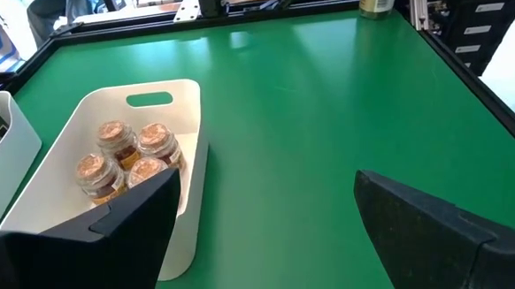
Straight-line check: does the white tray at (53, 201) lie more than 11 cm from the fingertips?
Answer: yes
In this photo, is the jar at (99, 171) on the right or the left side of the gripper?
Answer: left
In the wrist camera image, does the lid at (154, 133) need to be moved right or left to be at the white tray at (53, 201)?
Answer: left
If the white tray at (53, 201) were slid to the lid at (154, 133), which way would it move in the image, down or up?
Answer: up
